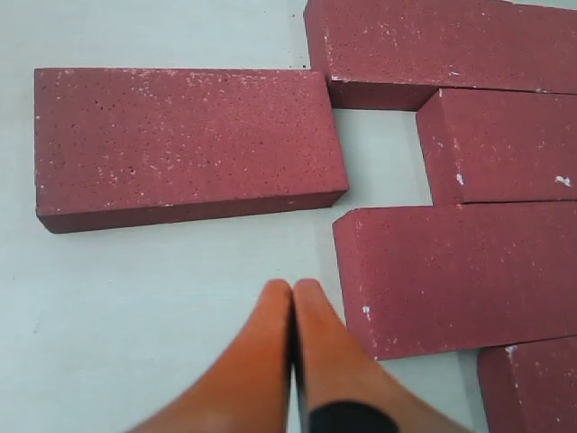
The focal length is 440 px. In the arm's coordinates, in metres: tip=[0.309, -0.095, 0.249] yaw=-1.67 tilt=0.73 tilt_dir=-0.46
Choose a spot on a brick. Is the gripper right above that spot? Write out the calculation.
Brick: pixel (141, 146)
Going straight down, the gripper lands at: (191, 332)
Gap right in the image ~ -0.051 m
Gap up in the image ~ 0.138 m
Image right, in the arm's axes = (cos(yaw), sin(yaw)) = (cos(-1.67), sin(-1.67)) = (-0.099, -0.995)
Image up, in the arm's axes = (-sin(yaw), cos(yaw)) = (0.995, -0.099)
Move = gap right * image right + gap up * image up = -0.051 * (-0.099, -0.995) + 0.138 * (0.995, -0.099) = (0.142, 0.037) m
New position = tip + move = (0.309, -0.095) + (0.142, 0.037) = (0.451, -0.058) m
Distance to move = sqrt(0.142**2 + 0.037**2) = 0.147 m
Lined up (within 0.02 m)? 0.147 >= 0.02, so no
